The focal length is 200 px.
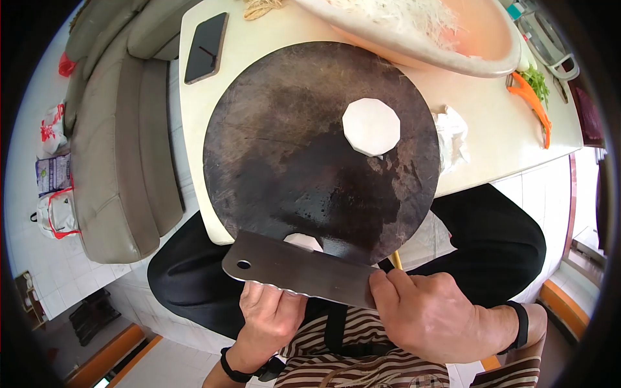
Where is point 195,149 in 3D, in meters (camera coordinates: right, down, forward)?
(-0.193, -0.094, 0.290)

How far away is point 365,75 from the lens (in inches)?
7.77

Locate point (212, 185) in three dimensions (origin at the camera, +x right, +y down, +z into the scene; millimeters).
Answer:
(-134, -26, 252)

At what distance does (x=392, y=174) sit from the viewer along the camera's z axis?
0.216 meters

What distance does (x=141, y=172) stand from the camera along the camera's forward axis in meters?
0.615

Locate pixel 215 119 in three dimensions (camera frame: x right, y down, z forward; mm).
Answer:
(-128, -116, 233)

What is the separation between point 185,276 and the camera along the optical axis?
0.802 ft

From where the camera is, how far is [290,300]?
0.185 meters

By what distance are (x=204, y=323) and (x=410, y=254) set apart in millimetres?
758

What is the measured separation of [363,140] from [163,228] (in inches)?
32.67

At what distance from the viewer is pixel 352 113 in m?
0.178

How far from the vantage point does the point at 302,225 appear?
24.4 centimetres

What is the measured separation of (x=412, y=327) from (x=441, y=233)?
2.495 feet

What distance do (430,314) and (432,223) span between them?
71.0 centimetres

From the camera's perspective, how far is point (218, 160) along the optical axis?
24.3 cm

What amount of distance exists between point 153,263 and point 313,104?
339 mm

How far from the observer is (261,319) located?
170 mm

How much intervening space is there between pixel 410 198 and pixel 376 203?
43 mm
